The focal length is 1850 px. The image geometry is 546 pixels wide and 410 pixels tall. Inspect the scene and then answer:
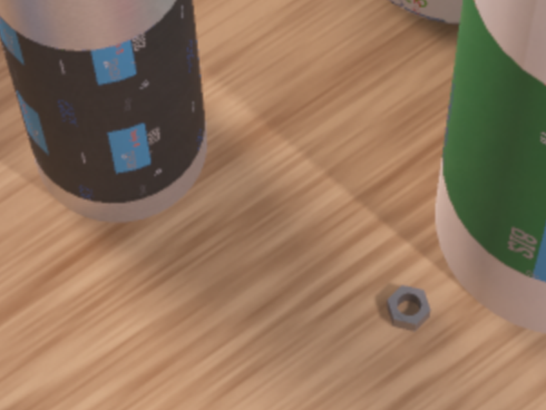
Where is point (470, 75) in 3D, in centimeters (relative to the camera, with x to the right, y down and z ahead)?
(5.6, -3.7, 52.5)

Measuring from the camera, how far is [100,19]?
0.525 meters

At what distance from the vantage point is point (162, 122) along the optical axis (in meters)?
0.592

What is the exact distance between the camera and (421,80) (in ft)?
2.182

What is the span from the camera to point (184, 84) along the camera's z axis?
0.588 metres

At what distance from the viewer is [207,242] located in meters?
0.638

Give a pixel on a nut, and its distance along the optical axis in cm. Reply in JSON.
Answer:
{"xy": [409, 296], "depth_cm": 62.4}

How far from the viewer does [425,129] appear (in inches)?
25.84

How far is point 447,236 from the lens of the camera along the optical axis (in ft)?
2.036

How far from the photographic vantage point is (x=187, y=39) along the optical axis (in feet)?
1.879
